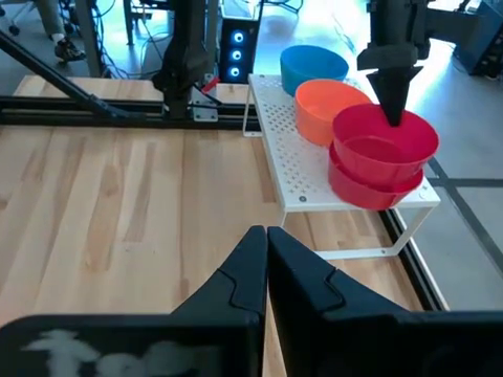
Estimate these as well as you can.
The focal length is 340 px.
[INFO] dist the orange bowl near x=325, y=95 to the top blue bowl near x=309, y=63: 12.0 cm
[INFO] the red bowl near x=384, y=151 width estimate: 11.6 cm
